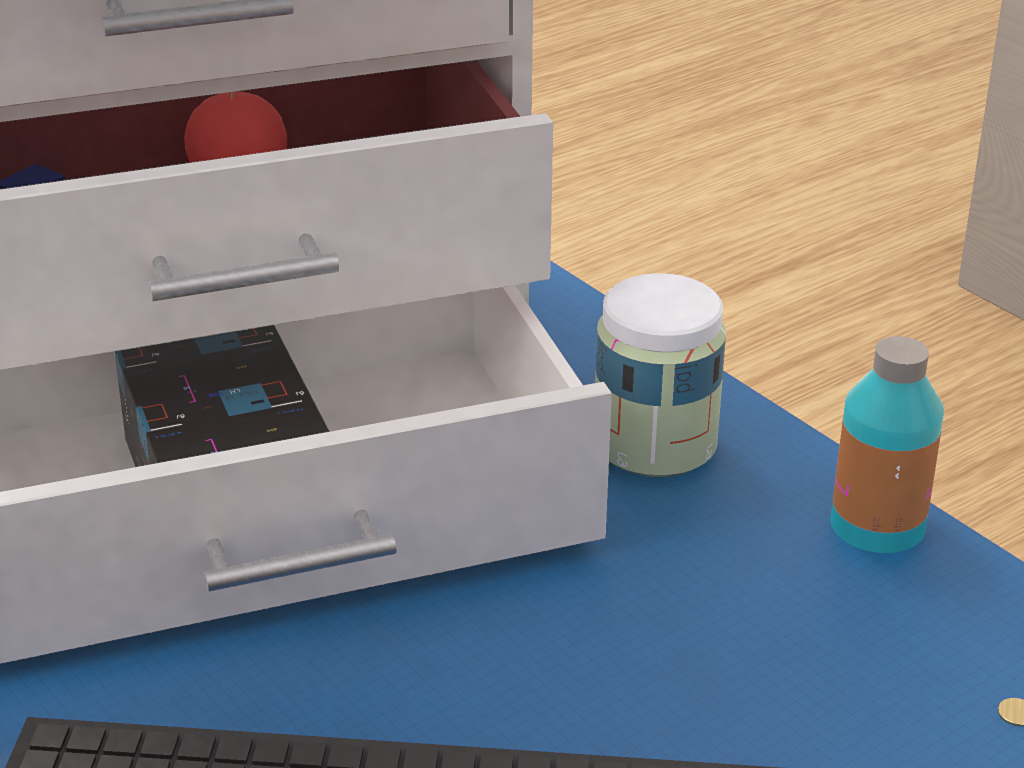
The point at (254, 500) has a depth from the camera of 101.9 centimeters.
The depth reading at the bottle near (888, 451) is 109.0 centimeters.
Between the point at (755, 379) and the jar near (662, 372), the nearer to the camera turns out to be the jar near (662, 372).
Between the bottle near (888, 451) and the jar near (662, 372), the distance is 14.3 centimeters.
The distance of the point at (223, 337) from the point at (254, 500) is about 17.9 centimeters.
